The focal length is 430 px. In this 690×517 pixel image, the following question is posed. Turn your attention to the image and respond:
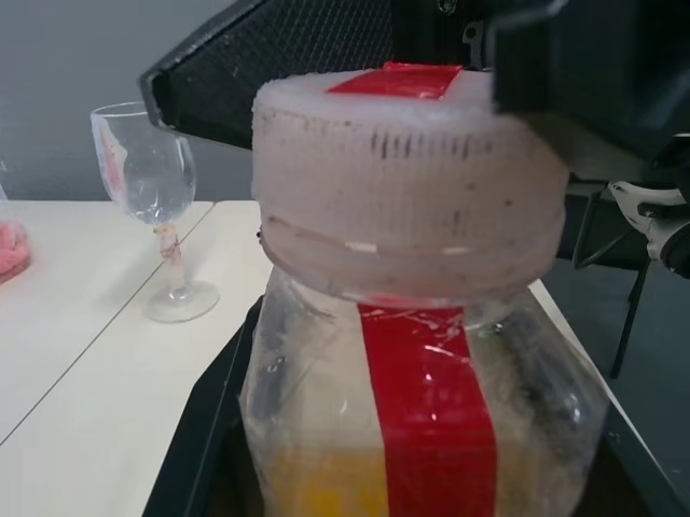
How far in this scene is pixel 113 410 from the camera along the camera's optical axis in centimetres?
29.9

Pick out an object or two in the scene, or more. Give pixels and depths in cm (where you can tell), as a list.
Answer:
- pale ribbed cap (409,183): 6.0 cm
- bottle (421,421)

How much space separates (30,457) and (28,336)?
5.84 inches

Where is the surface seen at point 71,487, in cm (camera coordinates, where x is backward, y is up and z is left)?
(-24.9, -13.4, 16.0)

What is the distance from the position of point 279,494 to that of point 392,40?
9.9cm

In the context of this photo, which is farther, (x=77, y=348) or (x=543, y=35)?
(x=77, y=348)

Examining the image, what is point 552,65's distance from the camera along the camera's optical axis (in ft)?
0.193

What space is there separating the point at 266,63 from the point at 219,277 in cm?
41.1

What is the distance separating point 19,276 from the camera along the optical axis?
46.8cm

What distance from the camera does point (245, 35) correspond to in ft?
0.228

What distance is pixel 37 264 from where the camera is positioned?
491 millimetres

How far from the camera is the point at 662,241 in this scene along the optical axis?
0.880 ft

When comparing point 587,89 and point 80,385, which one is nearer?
point 587,89

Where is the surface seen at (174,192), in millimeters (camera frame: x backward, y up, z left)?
(-346, 56, 138)

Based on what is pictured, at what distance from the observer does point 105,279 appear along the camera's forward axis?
46.0cm

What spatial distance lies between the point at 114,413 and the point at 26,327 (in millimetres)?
163

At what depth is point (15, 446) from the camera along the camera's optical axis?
10.75 inches

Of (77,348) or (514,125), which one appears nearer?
(514,125)
